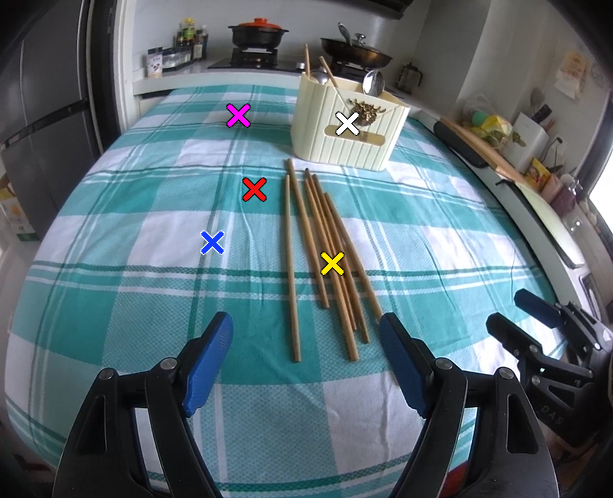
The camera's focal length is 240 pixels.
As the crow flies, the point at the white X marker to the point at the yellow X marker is 21cm.
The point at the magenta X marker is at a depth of 43cm.
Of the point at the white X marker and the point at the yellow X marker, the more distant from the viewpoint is the point at the white X marker.
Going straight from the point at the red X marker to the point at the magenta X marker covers 28cm.
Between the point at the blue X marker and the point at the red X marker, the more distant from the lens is the point at the red X marker.
